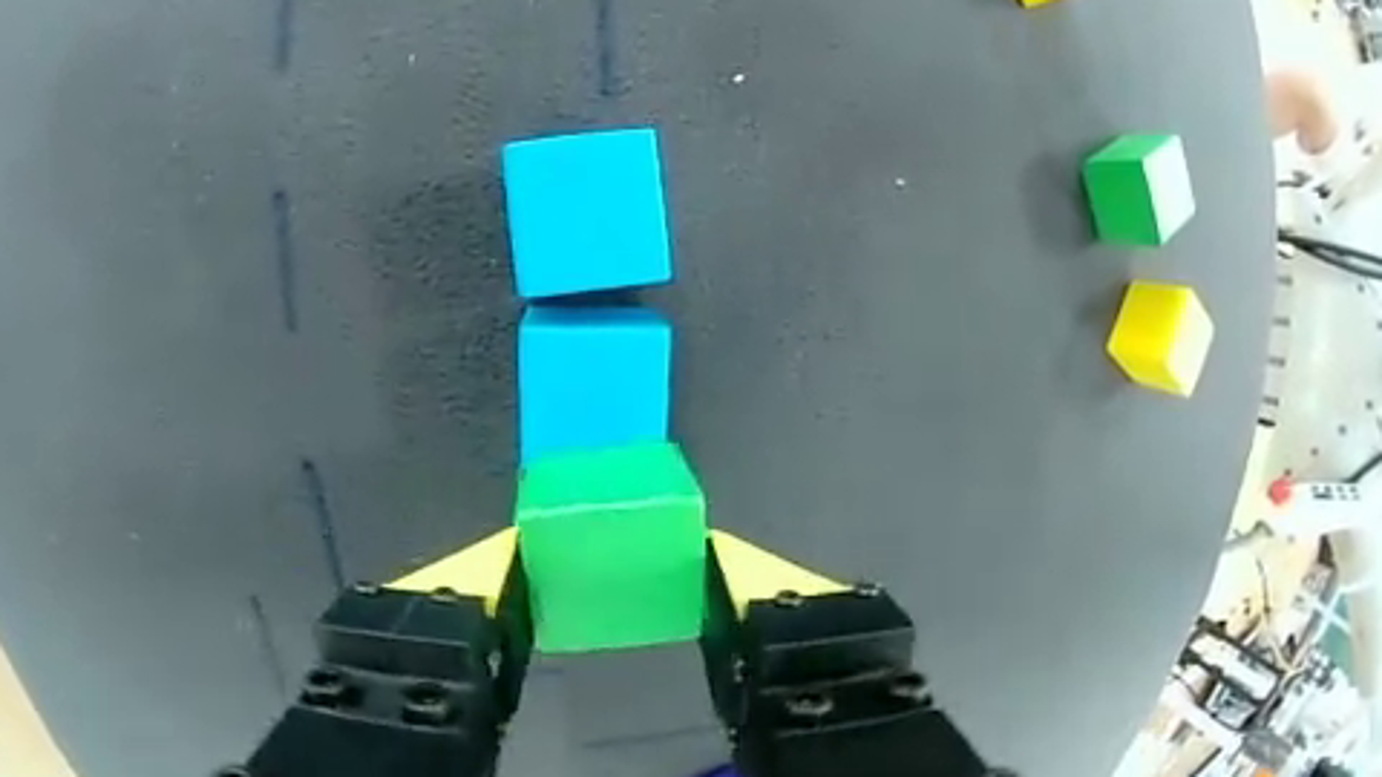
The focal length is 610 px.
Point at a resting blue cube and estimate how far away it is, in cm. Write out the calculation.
Location: (583, 194)
Edges: (578, 137), (595, 291)
Span in the image = √((595 - 578)² + (291 - 137)²) = 155 px
Real span ≈ 3.0 cm
Depth = focal length × real span / span in the image = 610 × 3.0 / 155 = 11.8 cm
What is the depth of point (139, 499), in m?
0.14
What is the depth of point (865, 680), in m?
0.06
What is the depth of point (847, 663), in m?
0.07
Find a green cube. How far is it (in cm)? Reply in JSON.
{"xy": [608, 519], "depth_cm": 9.1}
